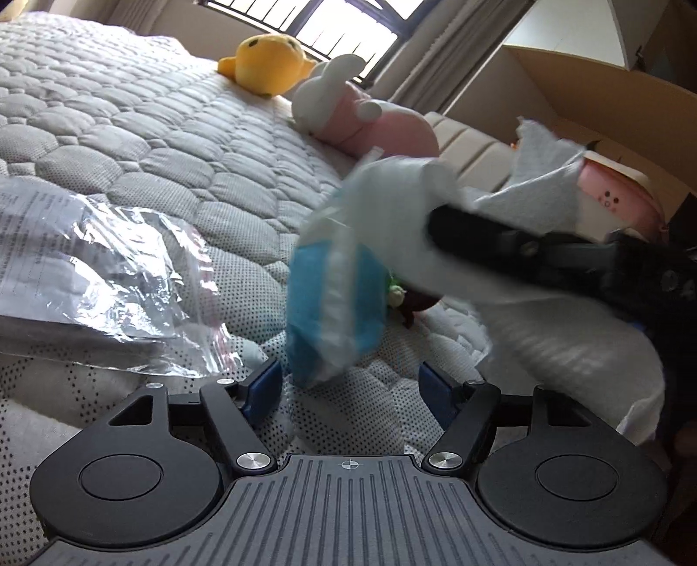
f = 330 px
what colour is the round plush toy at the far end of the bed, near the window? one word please yellow
If I drew a straight line from the spot seen at (588, 87) to the spot seen at (405, 205), how long would it be? 1.456 metres
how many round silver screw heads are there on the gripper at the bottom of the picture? two of them
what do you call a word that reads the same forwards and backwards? it's called a palindrome.
Pick the farther one: the spot seen at (588, 87) or the quilted mattress seen at (174, 131). the spot seen at (588, 87)
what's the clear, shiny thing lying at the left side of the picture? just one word bag
